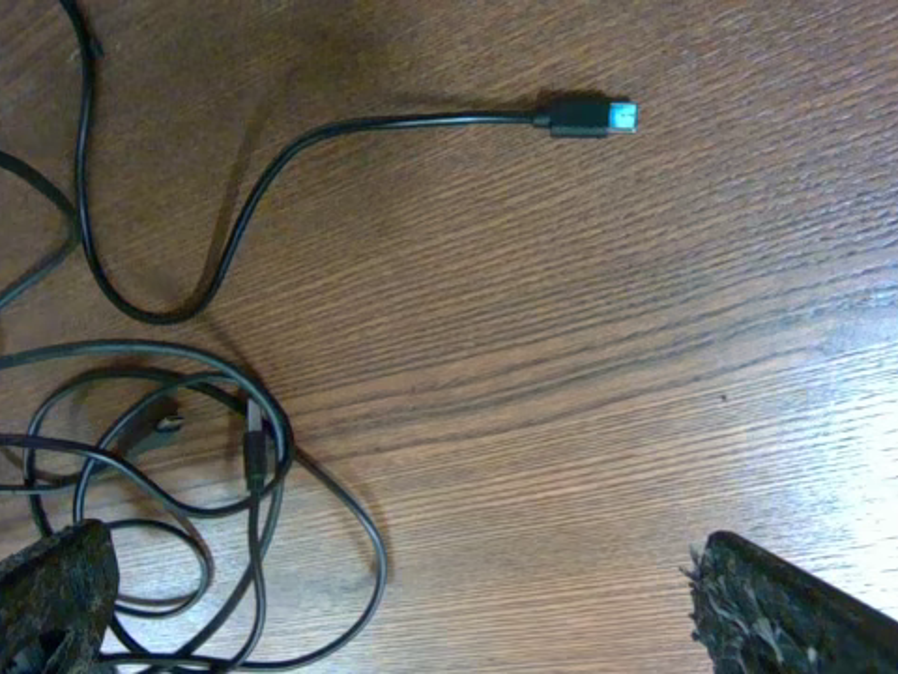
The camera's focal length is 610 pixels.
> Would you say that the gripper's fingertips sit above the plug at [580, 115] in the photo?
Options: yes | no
no
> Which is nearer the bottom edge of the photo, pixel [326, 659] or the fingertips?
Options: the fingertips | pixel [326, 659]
pixel [326, 659]
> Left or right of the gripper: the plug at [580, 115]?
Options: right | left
right
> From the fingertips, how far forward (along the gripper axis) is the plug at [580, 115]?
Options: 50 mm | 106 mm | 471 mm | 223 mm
106 mm
